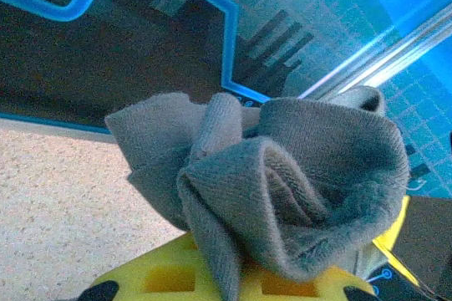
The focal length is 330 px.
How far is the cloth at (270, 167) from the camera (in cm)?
7.6
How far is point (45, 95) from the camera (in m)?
0.404
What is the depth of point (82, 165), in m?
0.422
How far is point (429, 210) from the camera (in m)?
0.194
